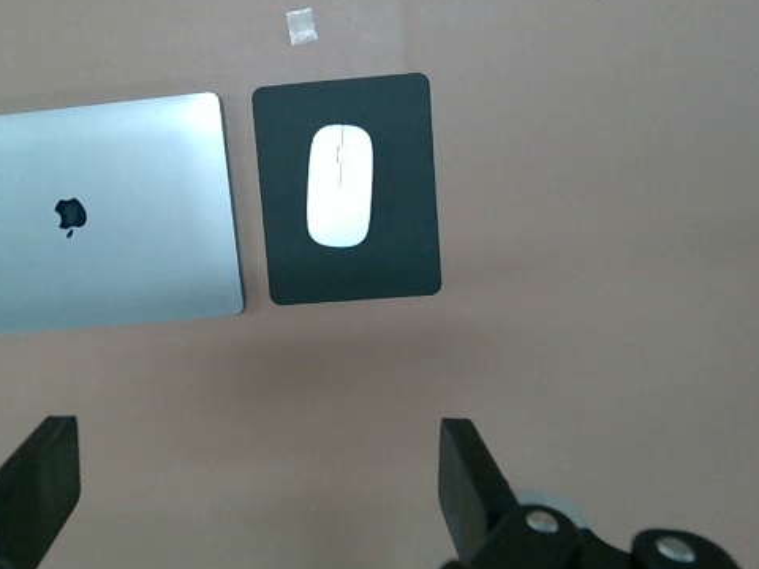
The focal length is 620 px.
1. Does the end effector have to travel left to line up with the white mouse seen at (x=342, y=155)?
no
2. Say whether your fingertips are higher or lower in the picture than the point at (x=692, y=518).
higher
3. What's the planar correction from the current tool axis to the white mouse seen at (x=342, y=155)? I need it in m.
right by 0.049m and up by 0.069m
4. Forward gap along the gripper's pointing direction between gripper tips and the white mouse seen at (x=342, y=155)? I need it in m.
0.400m
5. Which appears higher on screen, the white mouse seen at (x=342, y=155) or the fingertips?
the white mouse seen at (x=342, y=155)
